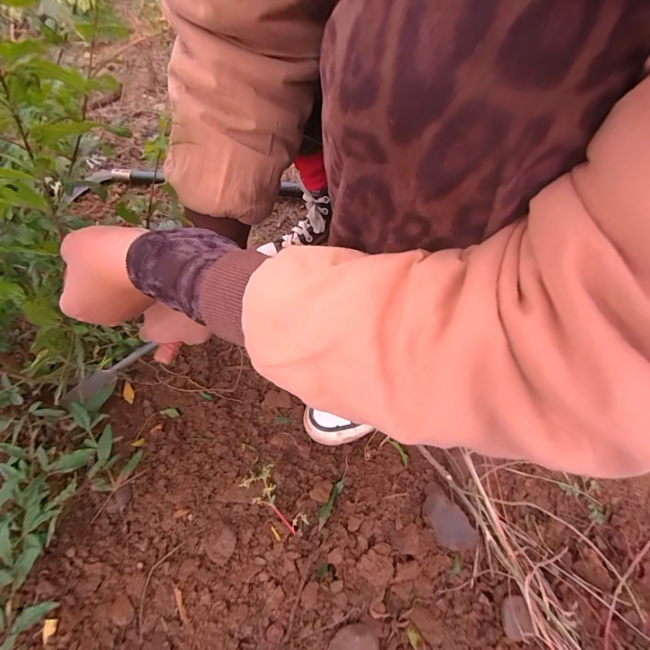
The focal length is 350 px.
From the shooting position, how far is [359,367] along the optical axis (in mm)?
142

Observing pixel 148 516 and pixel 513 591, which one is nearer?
pixel 513 591

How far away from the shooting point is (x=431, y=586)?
1.075 ft

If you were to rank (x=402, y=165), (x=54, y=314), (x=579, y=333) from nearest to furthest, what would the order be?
(x=579, y=333)
(x=402, y=165)
(x=54, y=314)

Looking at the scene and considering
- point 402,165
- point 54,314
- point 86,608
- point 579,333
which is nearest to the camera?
point 579,333

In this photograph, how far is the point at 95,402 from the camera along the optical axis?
429 millimetres

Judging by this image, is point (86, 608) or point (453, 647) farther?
point (86, 608)

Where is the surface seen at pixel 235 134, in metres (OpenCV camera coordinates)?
(-0.071, -0.151, 0.277)

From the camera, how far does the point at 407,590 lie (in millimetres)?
331

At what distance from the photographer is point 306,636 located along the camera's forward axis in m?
0.310

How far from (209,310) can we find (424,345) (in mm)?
123

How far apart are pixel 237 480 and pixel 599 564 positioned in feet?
1.184

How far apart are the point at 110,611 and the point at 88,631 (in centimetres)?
2.3

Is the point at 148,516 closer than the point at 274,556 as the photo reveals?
No

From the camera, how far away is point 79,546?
0.368 metres

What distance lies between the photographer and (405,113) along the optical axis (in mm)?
108

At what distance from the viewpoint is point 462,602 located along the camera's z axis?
320 millimetres

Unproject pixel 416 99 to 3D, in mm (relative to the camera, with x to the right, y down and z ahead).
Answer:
(27, -67, 104)

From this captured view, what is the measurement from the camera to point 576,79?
9.5 cm

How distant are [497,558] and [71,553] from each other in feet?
1.398

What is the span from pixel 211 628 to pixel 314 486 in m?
0.153

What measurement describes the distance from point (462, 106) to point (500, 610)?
0.389 meters

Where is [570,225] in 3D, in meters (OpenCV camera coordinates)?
(0.069, -0.028, 0.098)
